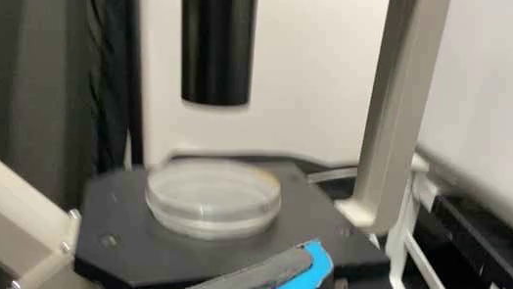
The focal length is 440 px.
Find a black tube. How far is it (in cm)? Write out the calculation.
Location: (219, 47)
Endpoints: (182, 39), (252, 39)
Size in pixels = 252 − 182 = 70 px
True size ≈ 4.2 cm
Depth = focal length × true size / size in pixels = 440 × 4.2 / 70 = 26.4 cm
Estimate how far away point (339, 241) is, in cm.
29.0
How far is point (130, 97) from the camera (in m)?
1.120
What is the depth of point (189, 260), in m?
0.252
